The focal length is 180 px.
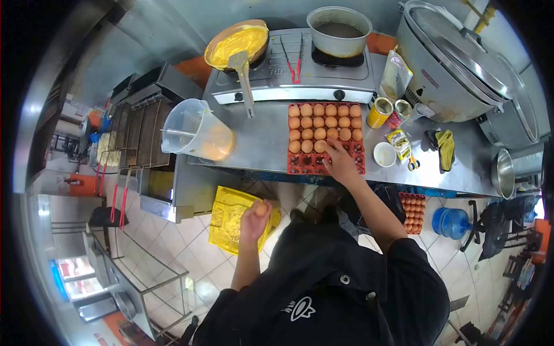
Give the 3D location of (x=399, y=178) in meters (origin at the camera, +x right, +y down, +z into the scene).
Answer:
(0.456, -0.005, 0.607)

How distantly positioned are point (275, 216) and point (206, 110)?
113.6cm

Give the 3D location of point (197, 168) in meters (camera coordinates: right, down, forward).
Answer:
(-0.501, -0.066, 0.911)

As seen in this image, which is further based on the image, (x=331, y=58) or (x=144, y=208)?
(x=144, y=208)

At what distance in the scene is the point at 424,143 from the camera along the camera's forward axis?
0.595 m

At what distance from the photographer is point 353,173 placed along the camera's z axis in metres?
0.479

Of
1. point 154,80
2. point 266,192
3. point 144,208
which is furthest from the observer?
point 266,192

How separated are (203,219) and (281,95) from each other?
1.537 m

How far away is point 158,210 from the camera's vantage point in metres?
0.803

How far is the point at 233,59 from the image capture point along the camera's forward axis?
20.74 inches

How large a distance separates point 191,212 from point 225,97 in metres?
0.637

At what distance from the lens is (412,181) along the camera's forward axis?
60.0 centimetres

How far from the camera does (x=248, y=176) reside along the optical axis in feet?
5.164

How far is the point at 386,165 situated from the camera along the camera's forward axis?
2.035 feet

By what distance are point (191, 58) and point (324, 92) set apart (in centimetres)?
94.0

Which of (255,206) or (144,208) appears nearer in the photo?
(255,206)

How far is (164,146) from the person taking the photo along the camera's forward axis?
1.785ft

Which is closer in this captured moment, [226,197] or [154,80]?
[154,80]

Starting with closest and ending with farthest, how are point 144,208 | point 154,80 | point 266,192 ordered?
point 154,80, point 144,208, point 266,192

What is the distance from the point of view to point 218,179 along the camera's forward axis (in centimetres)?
113.3

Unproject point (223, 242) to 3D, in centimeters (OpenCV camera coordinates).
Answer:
(-40.1, 40.0, 104.5)

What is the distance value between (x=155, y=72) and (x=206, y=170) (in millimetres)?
646

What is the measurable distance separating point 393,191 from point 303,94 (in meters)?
0.676
